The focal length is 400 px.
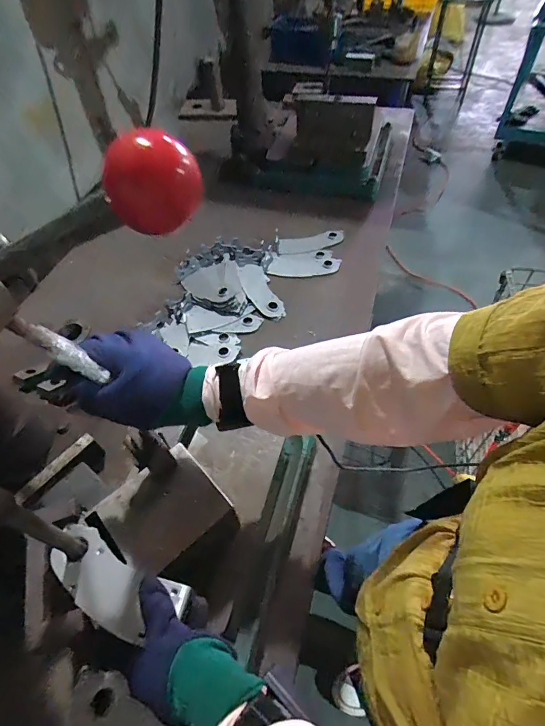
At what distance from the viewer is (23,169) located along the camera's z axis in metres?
1.259

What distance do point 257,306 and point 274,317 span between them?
0.046 metres

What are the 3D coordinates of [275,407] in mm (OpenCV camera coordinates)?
(3, 42, 376)

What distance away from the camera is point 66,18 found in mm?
1304

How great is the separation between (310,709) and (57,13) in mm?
2155

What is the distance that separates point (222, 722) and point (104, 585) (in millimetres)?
188

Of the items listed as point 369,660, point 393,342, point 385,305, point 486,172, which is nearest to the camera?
point 393,342

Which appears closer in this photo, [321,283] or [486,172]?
[321,283]

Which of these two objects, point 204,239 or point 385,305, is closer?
point 204,239

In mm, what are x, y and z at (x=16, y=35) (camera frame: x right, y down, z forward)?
(-732, -937, 1143)

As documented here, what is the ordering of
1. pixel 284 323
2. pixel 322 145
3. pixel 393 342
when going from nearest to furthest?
pixel 393 342
pixel 284 323
pixel 322 145

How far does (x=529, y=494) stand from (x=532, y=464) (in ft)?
0.100

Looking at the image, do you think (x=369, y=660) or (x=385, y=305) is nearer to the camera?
(x=369, y=660)

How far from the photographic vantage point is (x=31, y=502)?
0.530 meters

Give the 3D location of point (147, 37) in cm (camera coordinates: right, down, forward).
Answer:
(-45.0, -117.5, 143.9)

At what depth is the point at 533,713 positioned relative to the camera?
0.175 metres

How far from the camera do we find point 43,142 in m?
1.316

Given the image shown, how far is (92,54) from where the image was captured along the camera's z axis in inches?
55.35

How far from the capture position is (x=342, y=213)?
1211 mm

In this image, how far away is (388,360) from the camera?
13.03 inches

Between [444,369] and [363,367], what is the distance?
0.208 feet

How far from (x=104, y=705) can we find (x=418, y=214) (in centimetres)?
233.0

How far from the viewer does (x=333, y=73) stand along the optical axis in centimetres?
171.7
